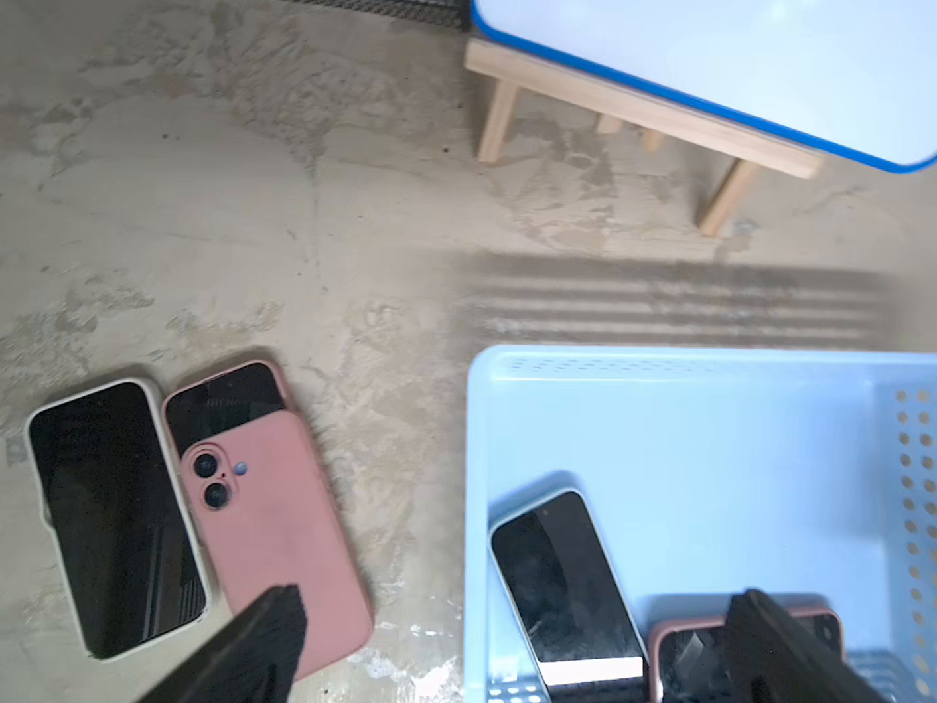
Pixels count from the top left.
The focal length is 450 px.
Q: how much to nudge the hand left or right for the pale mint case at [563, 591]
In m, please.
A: Relative to the jaws, the side-to-side position of the pale mint case at [563, 591] is 0.029m right.
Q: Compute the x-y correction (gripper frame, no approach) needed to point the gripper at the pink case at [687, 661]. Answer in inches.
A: In the end effector's frame, pointing the fingers straight at the pink case at [687, 661] calls for a shift of 4.5in right and 8.7in down.
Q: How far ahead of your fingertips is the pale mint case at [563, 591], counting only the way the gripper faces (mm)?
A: Projected onto the approach axis, the distance from the fingertips to the pale mint case at [563, 591] comes to 136mm.
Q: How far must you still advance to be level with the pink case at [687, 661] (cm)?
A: The along-axis distance from the fingertips to the pink case at [687, 661] works out to 12.0cm.
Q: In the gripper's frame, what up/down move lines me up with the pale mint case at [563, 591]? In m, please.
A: The TCP, moving up or down in the end effector's frame to center on the pale mint case at [563, 591], needs to go 0.175m down.
